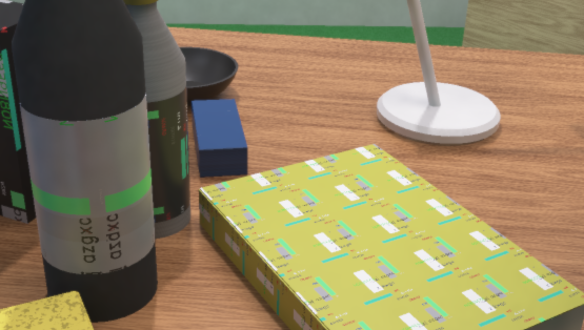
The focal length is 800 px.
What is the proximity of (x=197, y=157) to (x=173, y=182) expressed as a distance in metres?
0.13

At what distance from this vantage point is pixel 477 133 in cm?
77.8

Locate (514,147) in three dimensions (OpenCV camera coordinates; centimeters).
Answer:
(21.8, -1.7, 78.3)

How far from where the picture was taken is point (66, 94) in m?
0.46

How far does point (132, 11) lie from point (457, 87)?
42.3 cm

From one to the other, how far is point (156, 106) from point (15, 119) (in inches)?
4.38

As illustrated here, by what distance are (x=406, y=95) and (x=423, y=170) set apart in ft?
0.43

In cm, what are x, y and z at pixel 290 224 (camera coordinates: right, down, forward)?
(-0.1, 4.4, 59.1)

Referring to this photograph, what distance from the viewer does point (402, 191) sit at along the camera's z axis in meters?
0.64

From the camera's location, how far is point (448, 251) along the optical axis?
566 mm

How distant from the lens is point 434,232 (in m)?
0.59

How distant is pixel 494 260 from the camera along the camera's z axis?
0.56 meters

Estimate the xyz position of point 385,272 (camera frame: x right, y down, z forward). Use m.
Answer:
(0.063, 0.073, 0.542)

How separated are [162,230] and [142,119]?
150mm

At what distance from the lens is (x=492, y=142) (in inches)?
31.17

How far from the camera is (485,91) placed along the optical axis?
0.90 metres

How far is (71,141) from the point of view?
0.47 meters
